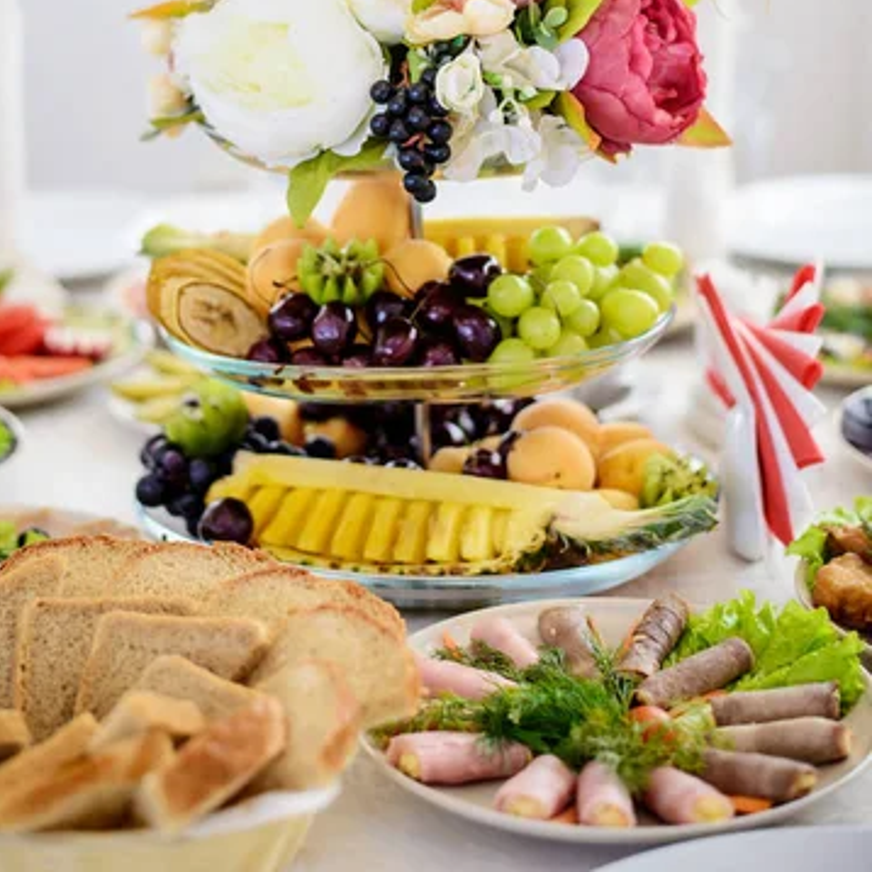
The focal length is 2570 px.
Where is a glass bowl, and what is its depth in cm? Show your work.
Position in the image: (420, 378)
Edge pixels: (176, 354), (658, 339)
Apparent size = √((658 − 176)² + (354 − 339)²) = 482 px
True size ≈ 26.4 cm
Depth = focal length × true size ÷ apparent size = 2570 × 26.4 ÷ 482 = 140.8 cm
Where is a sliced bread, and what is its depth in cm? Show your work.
Position in the image: (159, 639)
Edge pixels: (84, 671), (266, 632)
Apparent size = √((266 − 84)² + (671 − 632)²) = 186 px
True size ≈ 8.4 cm
Depth = focal length × true size ÷ apparent size = 2570 × 8.4 ÷ 186 = 116.1 cm
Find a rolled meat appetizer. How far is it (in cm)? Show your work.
Position in the image: (454, 758)
Edge pixels: (388, 756), (529, 761)
Apparent size = √((529 − 388)² + (761 − 756)²) = 141 px
True size ≈ 6.5 cm
Depth = focal length × true size ÷ apparent size = 2570 × 6.5 ÷ 141 = 118.5 cm
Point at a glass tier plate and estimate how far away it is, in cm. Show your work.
Position in the image: (464, 588)
Edge pixels: (142, 524), (678, 549)
Apparent size = √((678 − 142)² + (549 − 524)²) = 537 px
True size ≈ 28.6 cm
Depth = focal length × true size ÷ apparent size = 2570 × 28.6 ÷ 537 = 136.9 cm
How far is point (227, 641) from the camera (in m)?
1.148
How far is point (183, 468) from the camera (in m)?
1.487
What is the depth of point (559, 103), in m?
1.388
